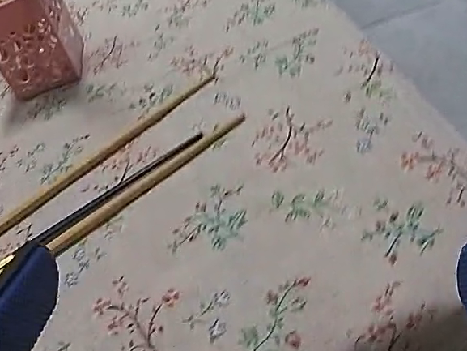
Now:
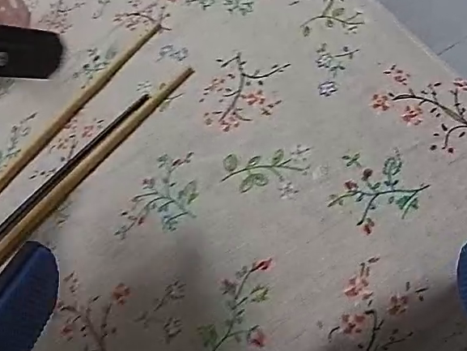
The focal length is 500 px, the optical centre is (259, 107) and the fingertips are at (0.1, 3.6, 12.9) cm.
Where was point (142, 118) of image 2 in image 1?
[197, 152]
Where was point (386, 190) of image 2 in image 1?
[408, 230]
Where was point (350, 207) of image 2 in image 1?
[378, 241]
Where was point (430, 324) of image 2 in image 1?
[435, 344]
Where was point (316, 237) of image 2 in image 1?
[349, 263]
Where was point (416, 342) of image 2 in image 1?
out of view
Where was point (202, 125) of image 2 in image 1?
[253, 164]
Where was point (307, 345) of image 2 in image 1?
[336, 349]
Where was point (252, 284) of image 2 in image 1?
[293, 296]
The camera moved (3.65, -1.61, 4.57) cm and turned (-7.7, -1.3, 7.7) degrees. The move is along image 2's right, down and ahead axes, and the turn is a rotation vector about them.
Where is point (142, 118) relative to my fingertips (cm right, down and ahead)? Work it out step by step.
Same point in image 1: (197, 152)
Lens distortion: small
Corrected for the turn = (197, 152) rotated by (7.7, 1.3, -7.7) degrees = (211, 92)
Parallax in x = 211 - 142 = 69 px
Pixels from centre = 211 - 259 = -48 px
Depth = (focal length * move right - pixels from centre * move ahead) / parallax = (500 * 3.65 - (-48) * 4.57) / 69 = (1825 - (-219.36)) / 69 = 2044.36 / 69 = 29.6 cm
Right of the camera = (x - centre x) * depth / focal length = (142 - 259) * 29.6 / 500 = -6.9 cm
Down from the camera = (y - centre y) * depth / focal length = (118 - 107) * 29.6 / 500 = 0.7 cm
Offset = (right, down, depth) - fingertips = (-6.9, 0.7, 29.6) - (0.1, 3.6, 12.9) = (-7.0, -2.9, 16.7) cm
Would the fingertips close on that exact spot? no
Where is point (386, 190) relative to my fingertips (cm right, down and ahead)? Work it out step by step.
Same point in image 1: (408, 230)
Lens distortion: too large to triangulate
Depth by eye ≈ 21.4 cm
Right of the camera ≈ 5.6 cm
Down from the camera ≈ 3.6 cm
Offset = (right, down, depth) - fingertips = (5.6, 3.6, 21.4) - (0.1, 3.6, 12.9) = (5.5, 0.0, 8.5) cm
Would the fingertips close on that exact spot? no
